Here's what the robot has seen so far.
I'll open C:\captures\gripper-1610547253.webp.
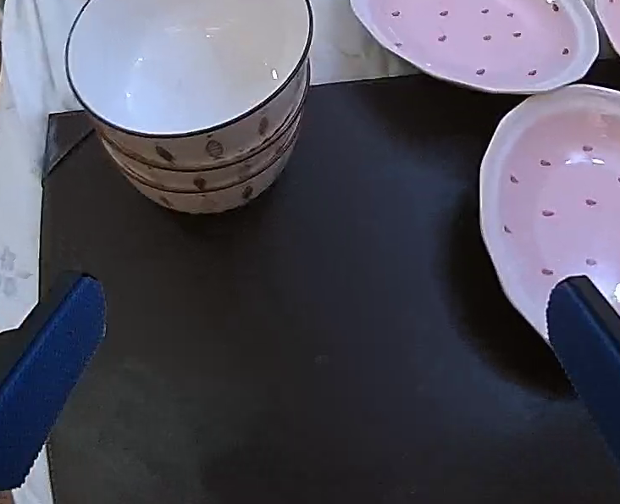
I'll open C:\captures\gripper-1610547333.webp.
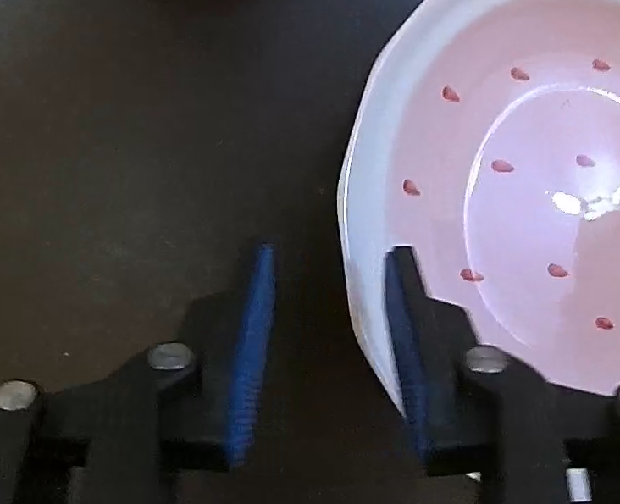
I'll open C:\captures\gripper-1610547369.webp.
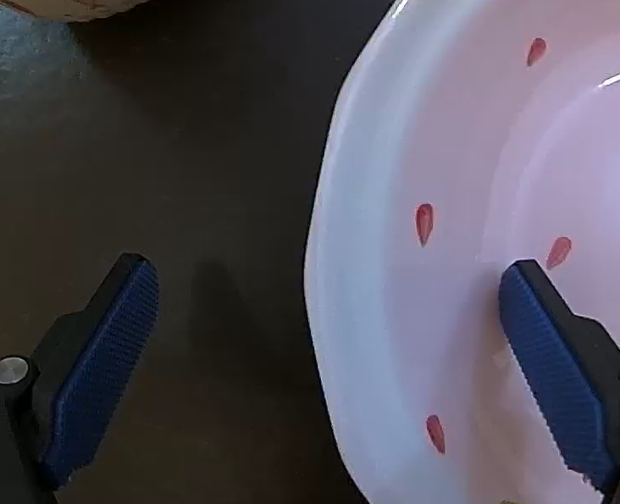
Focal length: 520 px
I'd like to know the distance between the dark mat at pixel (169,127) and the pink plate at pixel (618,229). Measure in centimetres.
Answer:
12.8 cm
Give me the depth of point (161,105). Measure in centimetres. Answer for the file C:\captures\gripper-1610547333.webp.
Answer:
17.4 cm
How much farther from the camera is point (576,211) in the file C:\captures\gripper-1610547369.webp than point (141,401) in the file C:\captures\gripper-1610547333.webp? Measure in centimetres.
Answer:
4.3 cm
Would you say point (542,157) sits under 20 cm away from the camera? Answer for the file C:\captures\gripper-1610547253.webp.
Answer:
no
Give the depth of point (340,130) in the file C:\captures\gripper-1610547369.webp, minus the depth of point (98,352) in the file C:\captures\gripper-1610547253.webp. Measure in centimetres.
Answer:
-16.9 cm
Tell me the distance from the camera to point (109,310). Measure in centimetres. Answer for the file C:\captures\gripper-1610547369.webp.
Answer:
9.4 cm
